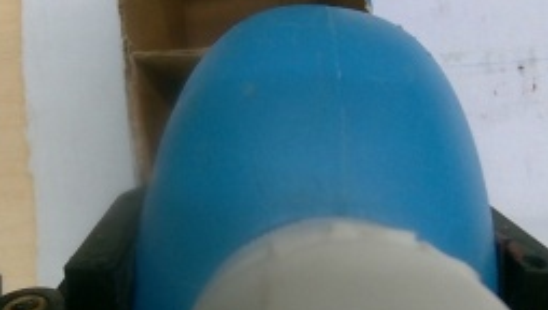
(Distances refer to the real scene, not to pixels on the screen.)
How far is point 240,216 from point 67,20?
0.307m

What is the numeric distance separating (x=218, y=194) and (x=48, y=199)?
31.2 cm

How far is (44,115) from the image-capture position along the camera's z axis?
1.093 feet

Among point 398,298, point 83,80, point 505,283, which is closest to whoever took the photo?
point 398,298

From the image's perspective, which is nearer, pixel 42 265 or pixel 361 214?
pixel 361 214

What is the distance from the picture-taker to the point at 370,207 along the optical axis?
7.2 centimetres

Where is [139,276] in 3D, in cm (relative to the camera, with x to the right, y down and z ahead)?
(-2.3, 2.1, 7.7)

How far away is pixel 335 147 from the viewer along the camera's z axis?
0.249 feet

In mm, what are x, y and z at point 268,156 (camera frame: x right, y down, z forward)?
(-1, 0, 75)

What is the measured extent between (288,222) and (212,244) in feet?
0.040

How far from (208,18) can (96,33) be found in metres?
0.082

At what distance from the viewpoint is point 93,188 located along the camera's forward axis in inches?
13.28

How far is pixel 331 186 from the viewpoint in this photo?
72 mm

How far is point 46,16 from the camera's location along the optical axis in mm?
324

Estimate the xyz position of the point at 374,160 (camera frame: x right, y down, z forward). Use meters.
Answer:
(0.016, 0.001, 0.076)

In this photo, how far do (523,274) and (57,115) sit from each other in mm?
326

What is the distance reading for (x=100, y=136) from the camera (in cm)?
33.3

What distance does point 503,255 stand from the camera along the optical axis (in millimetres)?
87

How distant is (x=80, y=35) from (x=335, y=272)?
317mm

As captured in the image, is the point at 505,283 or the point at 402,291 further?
the point at 505,283

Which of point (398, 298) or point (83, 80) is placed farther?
point (83, 80)

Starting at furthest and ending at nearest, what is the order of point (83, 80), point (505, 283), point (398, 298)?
point (83, 80), point (505, 283), point (398, 298)

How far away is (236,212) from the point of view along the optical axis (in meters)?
0.072
